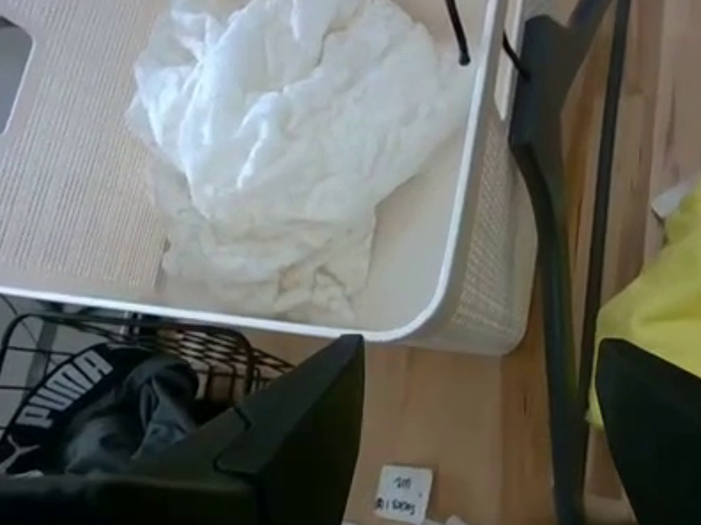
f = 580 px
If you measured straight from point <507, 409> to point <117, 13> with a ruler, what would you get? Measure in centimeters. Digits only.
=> 43
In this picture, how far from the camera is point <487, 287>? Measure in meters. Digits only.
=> 0.25
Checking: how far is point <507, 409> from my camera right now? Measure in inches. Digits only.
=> 15
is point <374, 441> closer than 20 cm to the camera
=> No.
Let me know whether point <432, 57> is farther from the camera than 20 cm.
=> Yes.
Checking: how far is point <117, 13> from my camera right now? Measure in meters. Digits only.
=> 0.48
